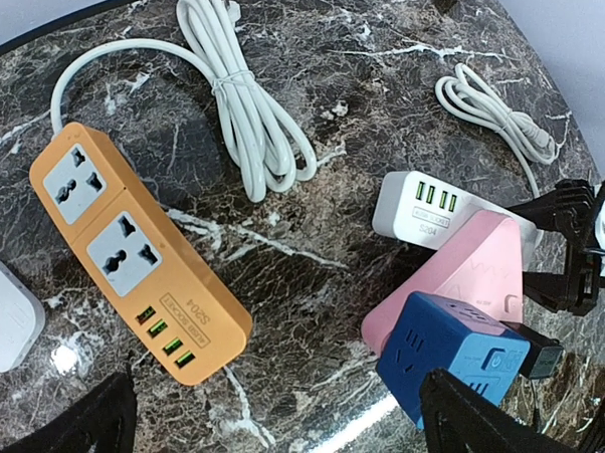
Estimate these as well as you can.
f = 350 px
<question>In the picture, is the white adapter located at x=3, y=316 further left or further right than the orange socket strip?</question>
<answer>left</answer>
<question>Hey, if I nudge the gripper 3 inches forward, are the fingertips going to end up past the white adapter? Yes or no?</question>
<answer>yes</answer>
